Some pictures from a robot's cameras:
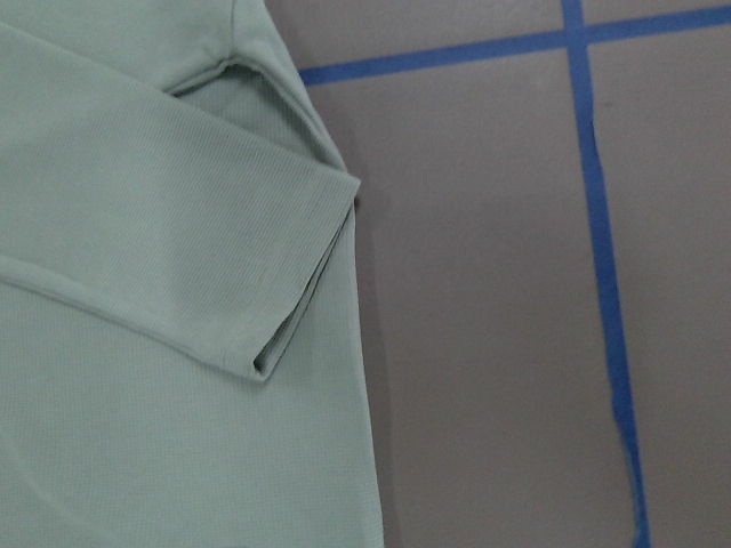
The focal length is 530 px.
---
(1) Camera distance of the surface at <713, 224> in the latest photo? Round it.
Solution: 26 cm
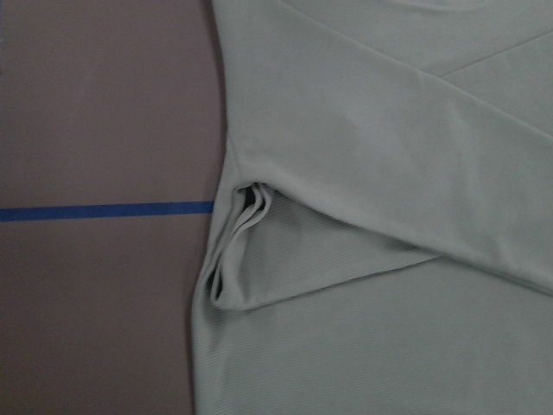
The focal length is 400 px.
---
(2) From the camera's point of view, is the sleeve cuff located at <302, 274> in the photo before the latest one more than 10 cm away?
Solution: yes
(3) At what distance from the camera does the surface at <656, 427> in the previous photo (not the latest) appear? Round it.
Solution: 25 cm
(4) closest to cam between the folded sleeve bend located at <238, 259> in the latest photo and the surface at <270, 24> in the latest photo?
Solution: the folded sleeve bend located at <238, 259> in the latest photo
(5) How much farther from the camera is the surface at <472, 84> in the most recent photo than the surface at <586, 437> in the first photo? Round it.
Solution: 12 cm
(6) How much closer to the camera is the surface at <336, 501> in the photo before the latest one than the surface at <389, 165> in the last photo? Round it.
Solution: 7 cm
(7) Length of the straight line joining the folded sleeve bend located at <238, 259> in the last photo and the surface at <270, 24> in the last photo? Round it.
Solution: 22 cm
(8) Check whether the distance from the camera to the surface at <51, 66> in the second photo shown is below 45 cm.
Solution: yes
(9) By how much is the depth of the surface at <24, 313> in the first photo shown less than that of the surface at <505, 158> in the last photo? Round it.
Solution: 6 cm
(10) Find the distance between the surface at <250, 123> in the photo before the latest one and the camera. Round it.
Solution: 29 cm
